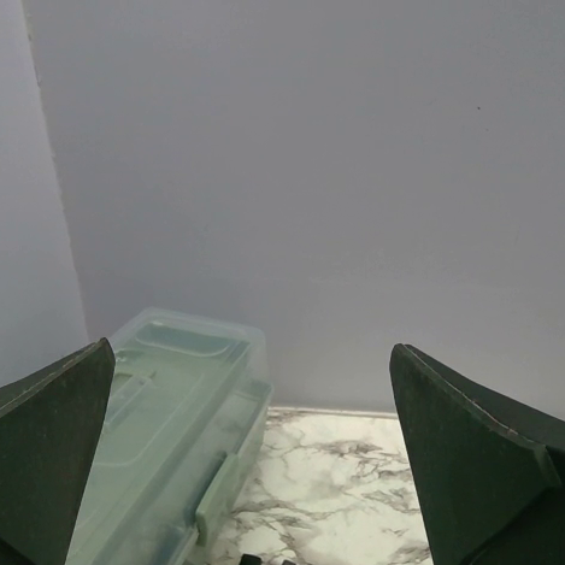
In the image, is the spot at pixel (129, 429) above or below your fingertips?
below
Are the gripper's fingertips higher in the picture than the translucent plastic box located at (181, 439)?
yes
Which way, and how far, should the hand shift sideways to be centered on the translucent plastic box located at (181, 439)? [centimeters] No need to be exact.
left: 8
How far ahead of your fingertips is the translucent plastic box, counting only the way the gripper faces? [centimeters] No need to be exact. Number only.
11
